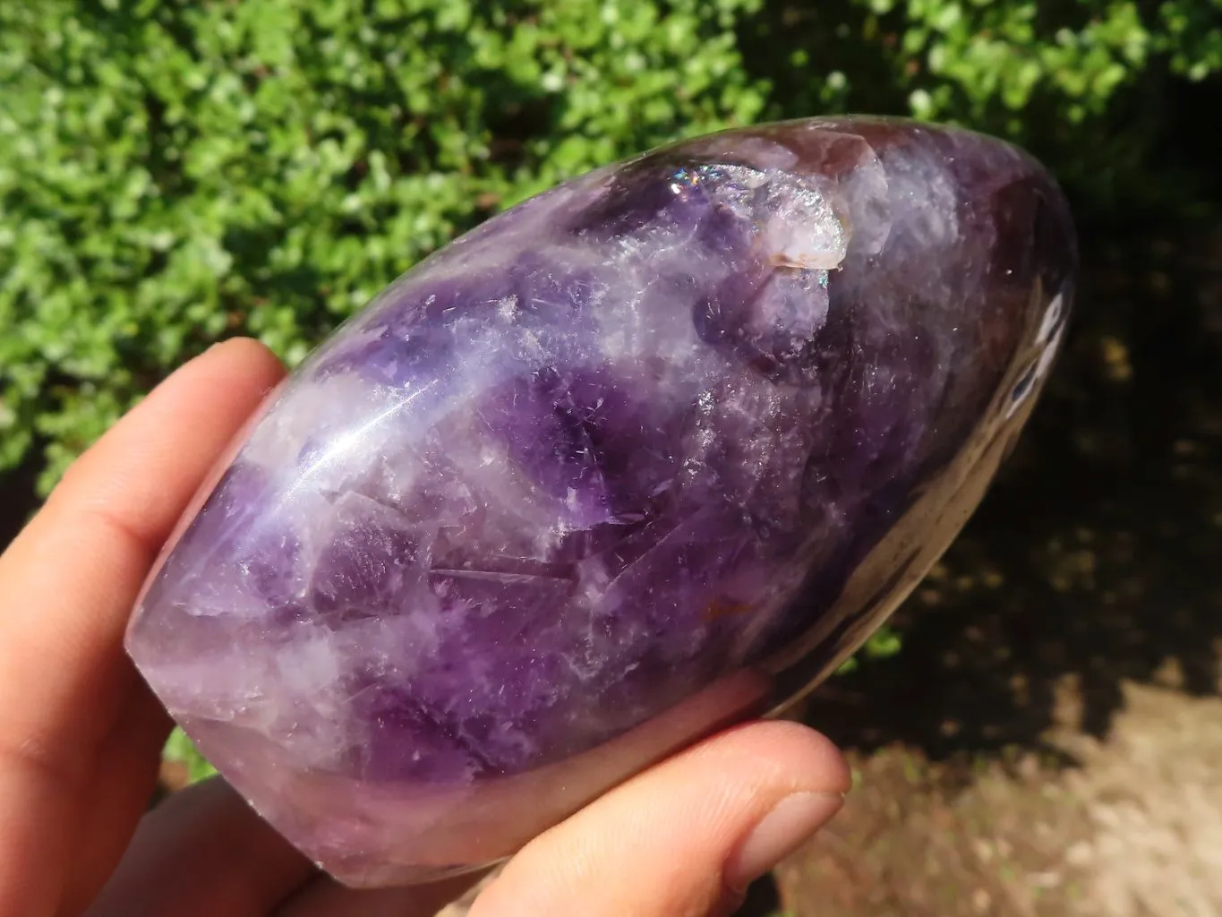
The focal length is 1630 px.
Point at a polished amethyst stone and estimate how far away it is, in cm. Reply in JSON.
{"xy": [603, 484], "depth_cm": 17.2}
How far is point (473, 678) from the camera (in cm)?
17.4
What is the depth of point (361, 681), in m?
0.173
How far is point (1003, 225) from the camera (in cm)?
18.5
